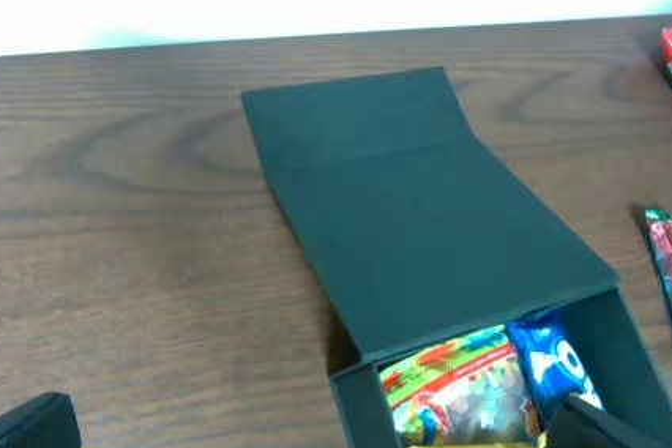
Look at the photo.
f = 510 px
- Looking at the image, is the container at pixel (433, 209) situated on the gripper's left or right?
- Right.
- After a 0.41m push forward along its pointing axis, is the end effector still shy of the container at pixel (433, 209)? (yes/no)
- No.
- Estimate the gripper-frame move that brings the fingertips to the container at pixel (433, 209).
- Right 0.095m, then down 0.077m, then forward 0.291m.
